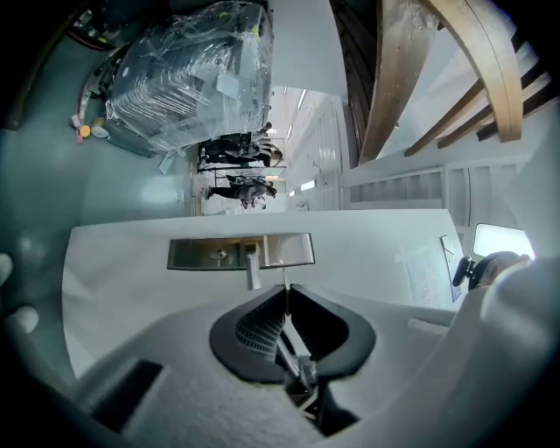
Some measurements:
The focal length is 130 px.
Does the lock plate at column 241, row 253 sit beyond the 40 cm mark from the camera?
no
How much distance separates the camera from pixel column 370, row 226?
around 32.2 cm
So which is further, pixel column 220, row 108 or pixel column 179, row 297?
pixel column 220, row 108
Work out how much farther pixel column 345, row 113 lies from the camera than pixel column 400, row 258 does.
around 124.0 cm
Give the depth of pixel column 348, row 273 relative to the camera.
around 26.9 cm
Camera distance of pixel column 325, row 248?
around 28.8 cm
